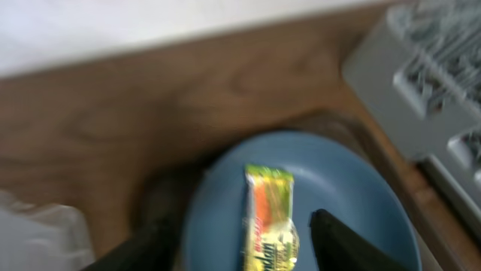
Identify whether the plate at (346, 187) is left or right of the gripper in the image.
Right
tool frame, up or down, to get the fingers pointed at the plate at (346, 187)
Down
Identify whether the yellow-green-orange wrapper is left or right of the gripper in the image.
Right
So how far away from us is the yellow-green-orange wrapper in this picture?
9.7 in
